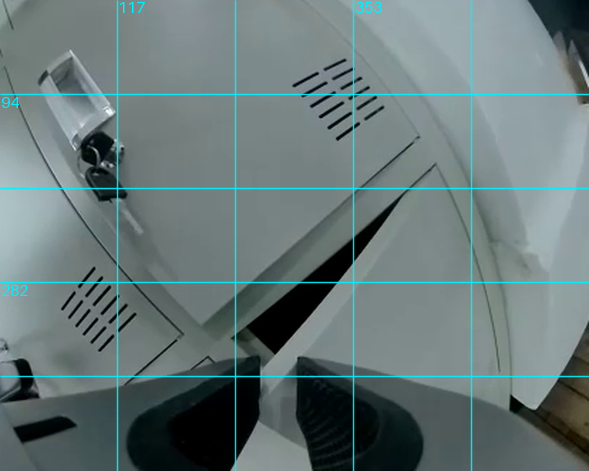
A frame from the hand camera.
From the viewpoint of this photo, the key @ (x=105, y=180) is 9.7 centimetres away.
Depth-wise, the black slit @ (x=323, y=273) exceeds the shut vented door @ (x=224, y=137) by 4.6 centimetres.
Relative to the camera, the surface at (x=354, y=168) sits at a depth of 17.1 centimetres.
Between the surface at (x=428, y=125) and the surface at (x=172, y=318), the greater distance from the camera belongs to the surface at (x=428, y=125).
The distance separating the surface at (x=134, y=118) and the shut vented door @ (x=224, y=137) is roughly 7.1 centimetres.
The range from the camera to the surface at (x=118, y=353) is 15.0 centimetres.
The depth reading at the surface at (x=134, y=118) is 12.7 centimetres.
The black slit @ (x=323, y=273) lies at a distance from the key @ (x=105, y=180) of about 17.6 centimetres.
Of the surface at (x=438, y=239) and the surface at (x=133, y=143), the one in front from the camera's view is the surface at (x=133, y=143).
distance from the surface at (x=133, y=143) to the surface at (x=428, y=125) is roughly 26.1 centimetres
